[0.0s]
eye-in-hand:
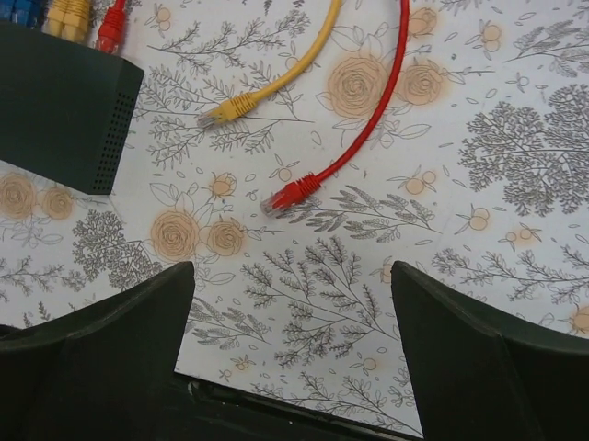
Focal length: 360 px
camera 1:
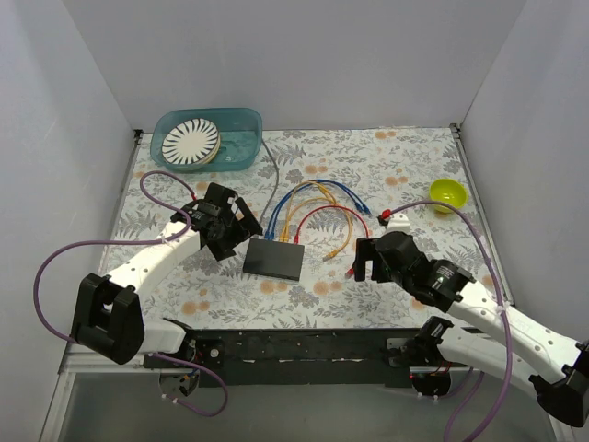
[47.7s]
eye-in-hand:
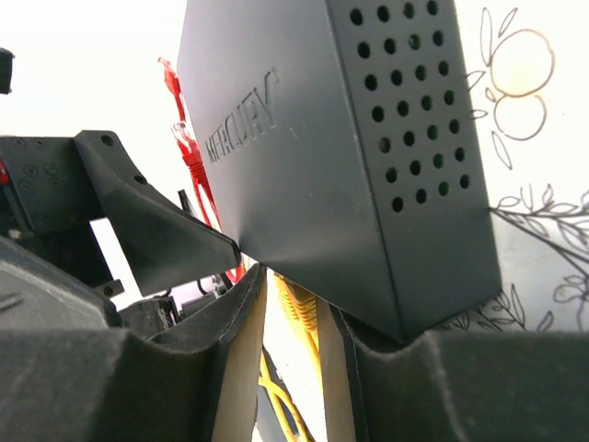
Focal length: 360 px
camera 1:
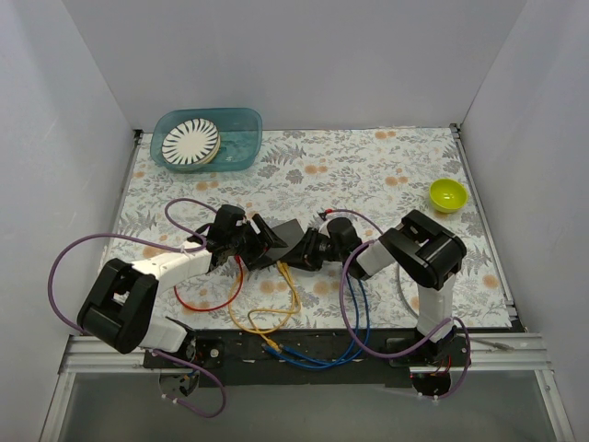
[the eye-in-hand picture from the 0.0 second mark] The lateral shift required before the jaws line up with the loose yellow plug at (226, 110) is 0.05 meters to the left.
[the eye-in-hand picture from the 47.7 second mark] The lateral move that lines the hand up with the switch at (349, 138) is 0.01 meters to the right.
